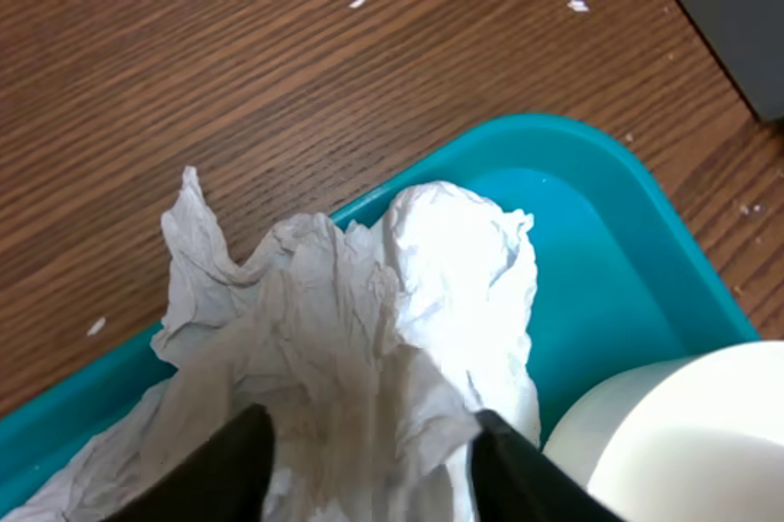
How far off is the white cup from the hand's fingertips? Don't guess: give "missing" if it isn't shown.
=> 86 mm.
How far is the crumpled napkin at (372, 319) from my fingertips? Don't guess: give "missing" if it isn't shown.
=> 28 mm.
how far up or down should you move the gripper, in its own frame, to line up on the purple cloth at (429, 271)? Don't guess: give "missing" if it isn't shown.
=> missing
